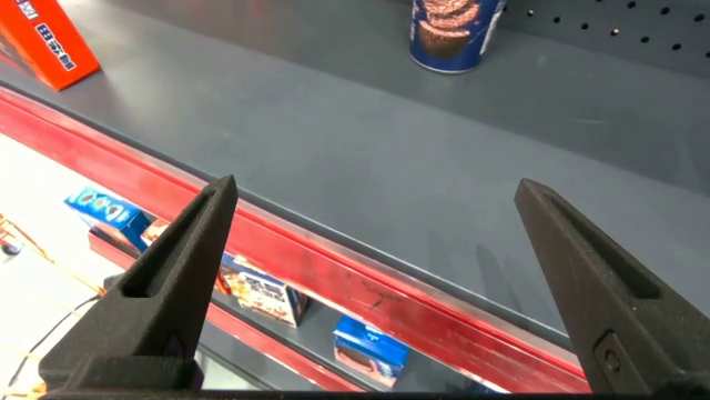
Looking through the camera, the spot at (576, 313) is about 91 mm away.
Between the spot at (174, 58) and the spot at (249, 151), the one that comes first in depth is the spot at (249, 151).
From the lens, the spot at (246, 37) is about 346 mm away.
